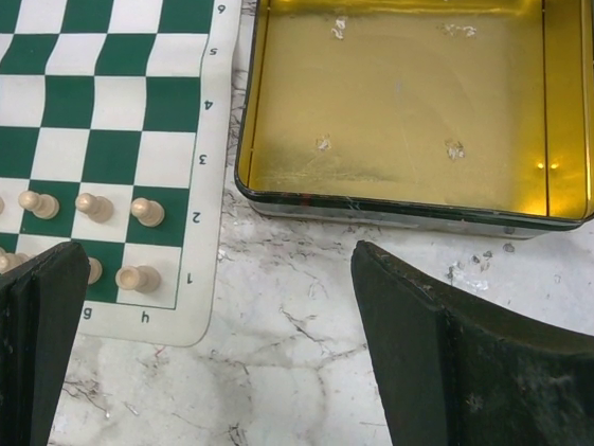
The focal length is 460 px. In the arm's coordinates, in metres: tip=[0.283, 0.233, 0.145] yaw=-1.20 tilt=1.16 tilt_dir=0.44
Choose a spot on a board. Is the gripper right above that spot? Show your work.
Board: pixel (20, 72)
Spot straight below the gripper: (259, 286)
Offset right in the image ≈ -0.164 m
Offset up in the image ≈ 0.150 m
Image right, in the arm's axes = (cos(yaw), sin(yaw)) = (cos(-1.20), sin(-1.20)) = (0.362, -0.932)
Image up, in the arm's axes = (-sin(yaw), cos(yaw)) = (0.932, 0.362)
Move = offset right × image right + offset up × image up = -0.164 × (0.362, -0.932) + 0.150 × (0.932, 0.362) = (0.080, 0.207) m
Goal = tip + move = (0.283, 0.233) + (0.080, 0.207) = (0.363, 0.440) m
Distance to move = √(0.080² + 0.207²) = 0.222 m
Lined up (within 0.02 m)? 0.222 ≥ 0.02, so no
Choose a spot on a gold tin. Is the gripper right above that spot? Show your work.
Gold tin: pixel (423, 120)
Spot straight below the gripper: (259, 286)
Offset right in the image ≈ 0.101 m
Offset up in the image ≈ 0.096 m
Image right, in the arm's axes = (cos(yaw), sin(yaw)) = (cos(-1.20), sin(-1.20)) = (0.362, -0.932)
Image up, in the arm's axes = (-sin(yaw), cos(yaw)) = (0.932, 0.362)
Move = offset right × image right + offset up × image up = 0.101 × (0.362, -0.932) + 0.096 × (0.932, 0.362) = (0.126, -0.059) m
Goal = tip + move = (0.283, 0.233) + (0.126, -0.059) = (0.409, 0.174) m
Distance to move = √(0.126² + (-0.059)²) = 0.139 m
Lined up (within 0.02 m)? 0.139 ≥ 0.02, so no
